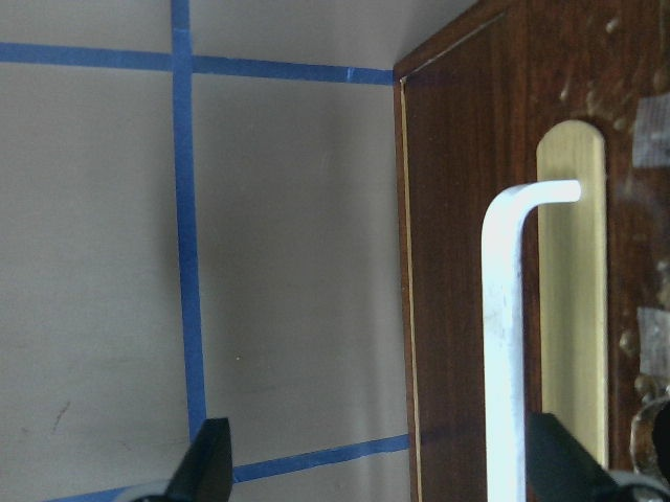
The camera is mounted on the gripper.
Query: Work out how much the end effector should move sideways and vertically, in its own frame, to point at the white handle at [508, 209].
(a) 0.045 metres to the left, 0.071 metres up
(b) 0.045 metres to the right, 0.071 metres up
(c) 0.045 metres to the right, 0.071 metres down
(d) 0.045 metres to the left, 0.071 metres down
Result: (b) 0.045 metres to the right, 0.071 metres up
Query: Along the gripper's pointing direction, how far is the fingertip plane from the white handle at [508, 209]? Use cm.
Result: 1.2 centimetres
